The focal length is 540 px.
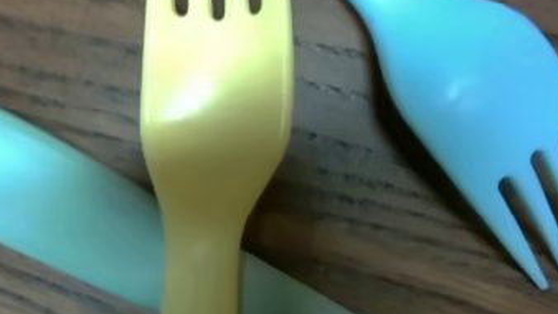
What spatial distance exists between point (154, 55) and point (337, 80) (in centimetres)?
3.4

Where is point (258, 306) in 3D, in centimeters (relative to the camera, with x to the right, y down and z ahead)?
(-0.4, 2.7, 9.6)

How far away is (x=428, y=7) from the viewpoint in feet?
0.319

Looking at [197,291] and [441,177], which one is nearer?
[197,291]

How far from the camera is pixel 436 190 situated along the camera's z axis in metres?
0.103

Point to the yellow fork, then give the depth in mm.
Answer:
(213, 131), 89 mm

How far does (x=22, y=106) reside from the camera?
0.097 m

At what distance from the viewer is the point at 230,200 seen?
8.7cm

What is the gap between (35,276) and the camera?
95 millimetres

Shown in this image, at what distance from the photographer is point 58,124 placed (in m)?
0.097

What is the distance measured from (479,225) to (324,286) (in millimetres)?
30

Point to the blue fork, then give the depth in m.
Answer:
(479, 81), 0.093 m

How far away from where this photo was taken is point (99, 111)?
0.098 meters

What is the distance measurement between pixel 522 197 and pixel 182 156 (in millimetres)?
57

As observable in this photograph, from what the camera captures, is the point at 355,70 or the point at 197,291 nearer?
the point at 197,291

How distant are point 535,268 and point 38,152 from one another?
0.293 ft

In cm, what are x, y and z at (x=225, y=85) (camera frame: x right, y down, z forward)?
(-0.9, -1.2, 9.1)

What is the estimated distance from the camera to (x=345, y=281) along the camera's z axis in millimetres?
100
